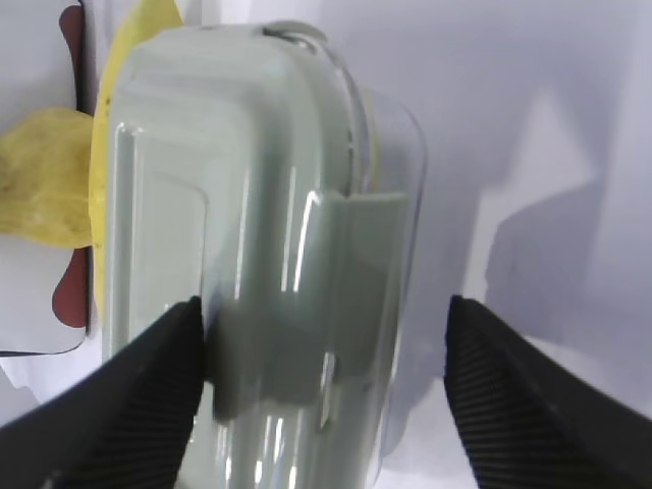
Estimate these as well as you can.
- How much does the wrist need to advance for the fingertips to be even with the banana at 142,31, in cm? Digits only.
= 12.1
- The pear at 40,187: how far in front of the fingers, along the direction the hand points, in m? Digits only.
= 0.128
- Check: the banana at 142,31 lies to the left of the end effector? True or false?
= true
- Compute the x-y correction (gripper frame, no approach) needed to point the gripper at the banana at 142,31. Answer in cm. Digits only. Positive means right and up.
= [-7.1, 6.1]
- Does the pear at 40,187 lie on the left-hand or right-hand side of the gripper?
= left
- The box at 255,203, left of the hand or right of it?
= left
